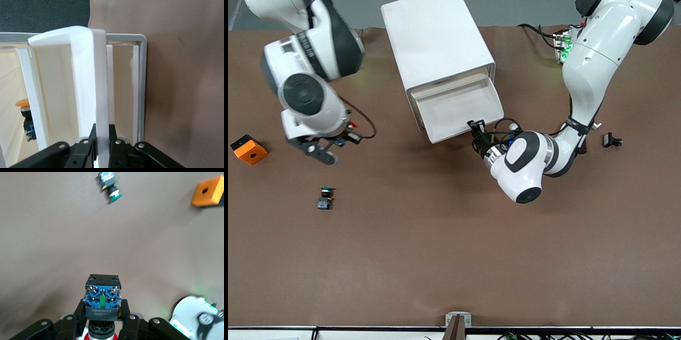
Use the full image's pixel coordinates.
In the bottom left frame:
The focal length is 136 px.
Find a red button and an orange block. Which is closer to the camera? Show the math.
Red button: at (102, 303), depth: about 13.3 cm
Orange block: at (208, 192), depth: about 42.8 cm
Comparison: 13.3 < 42.8
Closer to the camera: red button
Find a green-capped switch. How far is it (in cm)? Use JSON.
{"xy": [109, 186], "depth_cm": 36.4}
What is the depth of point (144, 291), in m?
0.510
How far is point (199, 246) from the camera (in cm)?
54.1
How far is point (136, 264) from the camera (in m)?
0.472
